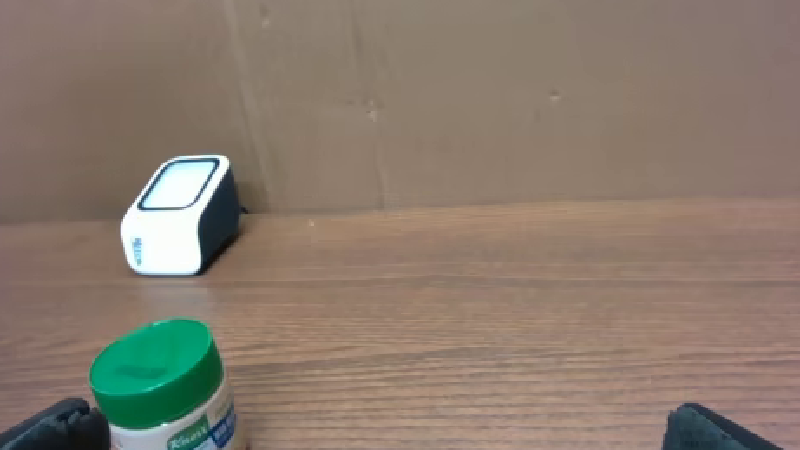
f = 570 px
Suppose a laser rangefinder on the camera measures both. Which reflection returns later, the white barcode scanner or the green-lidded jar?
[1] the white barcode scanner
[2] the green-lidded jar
1
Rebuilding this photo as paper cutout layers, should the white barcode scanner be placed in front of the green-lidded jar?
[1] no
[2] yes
1
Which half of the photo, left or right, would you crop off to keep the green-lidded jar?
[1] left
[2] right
2
